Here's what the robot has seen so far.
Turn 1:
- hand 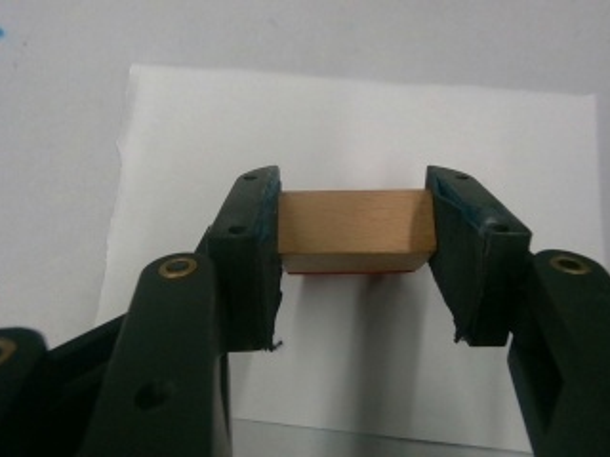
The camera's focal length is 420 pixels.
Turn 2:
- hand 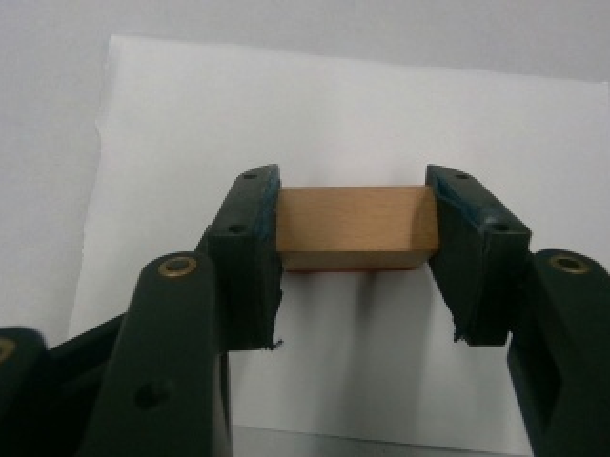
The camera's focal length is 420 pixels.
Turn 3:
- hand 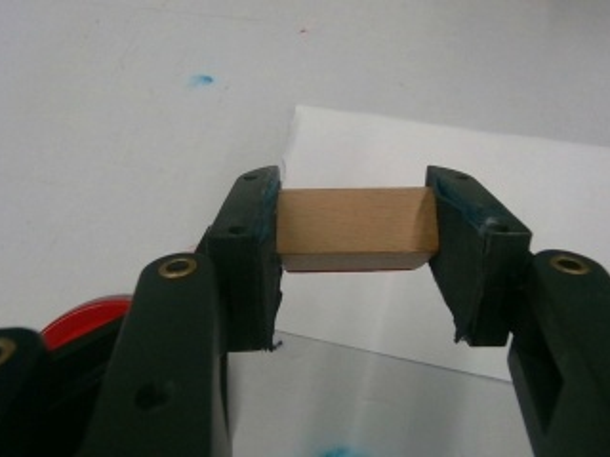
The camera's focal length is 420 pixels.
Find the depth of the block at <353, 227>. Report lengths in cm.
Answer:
9.0
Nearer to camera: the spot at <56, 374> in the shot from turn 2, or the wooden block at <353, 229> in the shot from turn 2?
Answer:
spot at <56, 374> in the shot from turn 2
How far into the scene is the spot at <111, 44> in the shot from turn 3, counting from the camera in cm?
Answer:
24.2
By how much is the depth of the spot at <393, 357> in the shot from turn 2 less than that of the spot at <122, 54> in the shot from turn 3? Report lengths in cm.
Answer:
13.4
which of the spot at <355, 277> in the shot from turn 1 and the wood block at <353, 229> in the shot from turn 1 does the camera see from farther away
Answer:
spot at <355, 277> in the shot from turn 1
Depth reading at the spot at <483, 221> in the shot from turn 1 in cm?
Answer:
7.6
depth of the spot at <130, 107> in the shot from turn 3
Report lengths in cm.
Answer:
22.1
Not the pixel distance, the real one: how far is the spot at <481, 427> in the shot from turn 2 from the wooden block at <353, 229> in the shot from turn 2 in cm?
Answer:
6.0
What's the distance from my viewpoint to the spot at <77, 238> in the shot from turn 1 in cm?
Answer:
13.0
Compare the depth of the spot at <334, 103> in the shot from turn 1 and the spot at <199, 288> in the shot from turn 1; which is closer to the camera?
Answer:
spot at <199, 288> in the shot from turn 1
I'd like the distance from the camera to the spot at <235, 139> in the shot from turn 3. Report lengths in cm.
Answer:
20.3
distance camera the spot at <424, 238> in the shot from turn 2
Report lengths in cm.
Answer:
9.1
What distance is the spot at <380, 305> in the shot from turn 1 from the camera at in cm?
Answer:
11.6
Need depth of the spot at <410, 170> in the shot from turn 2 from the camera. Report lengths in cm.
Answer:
11.6
